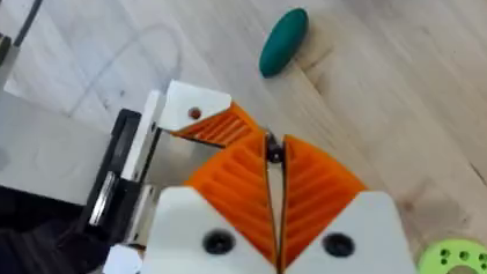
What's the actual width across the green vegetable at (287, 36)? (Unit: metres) around 0.035 metres
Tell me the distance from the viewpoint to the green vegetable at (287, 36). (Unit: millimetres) around 493 millimetres
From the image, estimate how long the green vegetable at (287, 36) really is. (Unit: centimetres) around 9.0 centimetres
